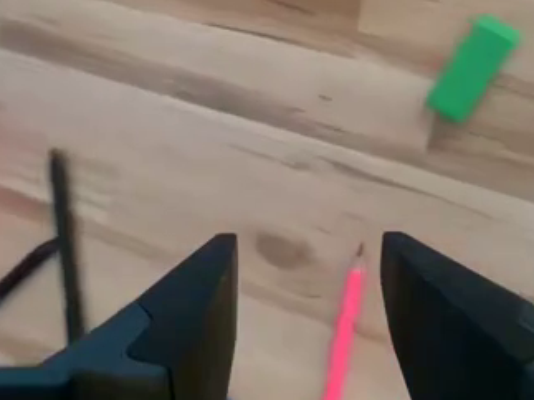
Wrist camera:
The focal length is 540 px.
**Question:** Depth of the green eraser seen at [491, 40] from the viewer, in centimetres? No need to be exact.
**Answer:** 24 cm

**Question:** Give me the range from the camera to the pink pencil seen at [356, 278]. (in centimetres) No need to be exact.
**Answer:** 28 cm

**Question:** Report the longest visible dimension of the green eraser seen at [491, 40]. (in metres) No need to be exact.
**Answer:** 0.05 m

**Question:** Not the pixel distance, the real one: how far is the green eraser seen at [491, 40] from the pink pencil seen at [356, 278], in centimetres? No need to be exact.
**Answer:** 13 cm

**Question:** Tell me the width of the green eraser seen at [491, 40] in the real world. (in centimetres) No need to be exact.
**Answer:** 2 cm

